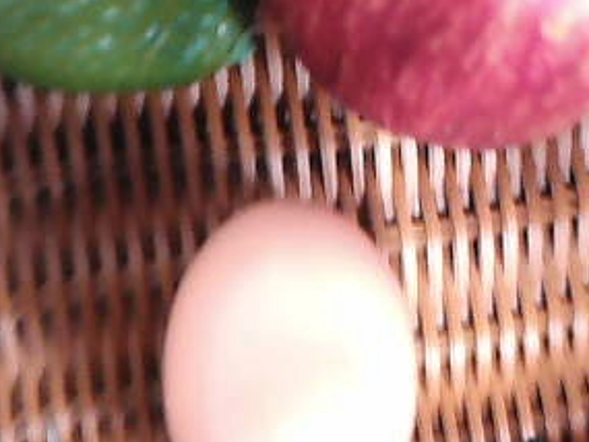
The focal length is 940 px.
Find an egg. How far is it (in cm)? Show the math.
Position in the image: (288, 352)
Opposite edges: (164, 381), (416, 381)
Size in pixels = 416 - 164 = 252 px
Physical size ≈ 4.2 cm
Depth = focal length · physical size / size in pixels = 940 · 4.2 / 252 = 15.7 cm
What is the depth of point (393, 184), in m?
0.18
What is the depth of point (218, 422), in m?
0.15
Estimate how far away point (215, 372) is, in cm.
14.8
